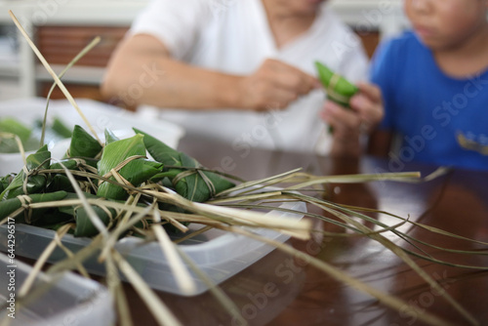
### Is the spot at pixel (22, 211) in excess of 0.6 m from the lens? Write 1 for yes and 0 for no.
1

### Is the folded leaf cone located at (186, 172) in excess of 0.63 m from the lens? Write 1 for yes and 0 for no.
1

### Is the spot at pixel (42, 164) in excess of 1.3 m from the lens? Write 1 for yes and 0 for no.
0

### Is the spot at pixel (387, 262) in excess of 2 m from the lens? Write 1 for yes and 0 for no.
0

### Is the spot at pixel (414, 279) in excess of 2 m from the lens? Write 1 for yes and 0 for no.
0

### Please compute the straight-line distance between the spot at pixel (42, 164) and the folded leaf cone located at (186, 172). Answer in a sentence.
The actual distance between the spot at pixel (42, 164) and the folded leaf cone located at (186, 172) is close to 14.8 cm.

